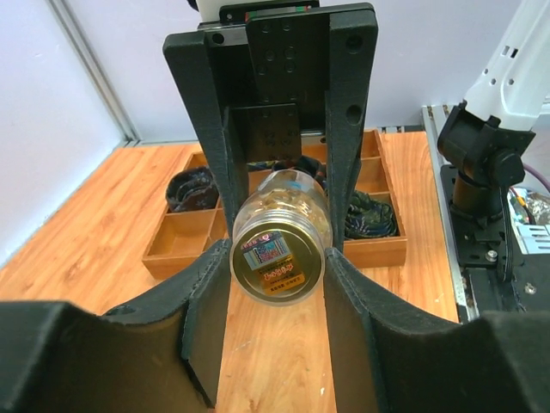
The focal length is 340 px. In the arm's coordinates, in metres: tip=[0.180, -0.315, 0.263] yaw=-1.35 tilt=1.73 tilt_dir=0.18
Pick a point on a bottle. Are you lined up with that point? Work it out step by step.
Bottle: at (281, 228)
Where the gripper would land if lowered vertically: (278, 251)
Offset right in the image ≈ 0.006 m
Offset up in the image ≈ -0.005 m (measured in the arm's xy plane; from this camera angle, the point appears above the landing spot)
Image right, in the arm's axes = (cos(yaw), sin(yaw)) = (cos(-1.35), sin(-1.35)) = (0.219, -0.976)
Image up, in the arm's axes = (-sin(yaw), cos(yaw)) = (0.976, 0.219)
Move = offset right × image right + offset up × image up = 0.006 × (0.219, -0.976) + (-0.005) × (0.976, 0.219) = (-0.004, -0.007) m
Target = tip + move = (0.180, -0.315) + (-0.004, -0.007) = (0.176, -0.322) m
Distance to move = √((-0.004)² + (-0.007)²) = 0.008 m
Lined up (within 0.02 m)? 0.008 < 0.02, so yes
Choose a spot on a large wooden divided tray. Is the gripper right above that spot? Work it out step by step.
Large wooden divided tray: at (184, 234)
Where the gripper would land if lowered vertically: (278, 251)
Offset right in the image ≈ -0.211 m
Offset up in the image ≈ 0.275 m
Image right, in the arm's axes = (cos(yaw), sin(yaw)) = (cos(-1.35), sin(-1.35)) = (0.219, -0.976)
Image up, in the arm's axes = (-sin(yaw), cos(yaw)) = (0.976, 0.219)
Move = offset right × image right + offset up × image up = -0.211 × (0.219, -0.976) + 0.275 × (0.976, 0.219) = (0.222, 0.266) m
Target = tip + move = (0.180, -0.315) + (0.222, 0.266) = (0.402, -0.049) m
Distance to move = √(0.222² + 0.266²) = 0.346 m
Lined up (within 0.02 m)? 0.346 ≥ 0.02, so no
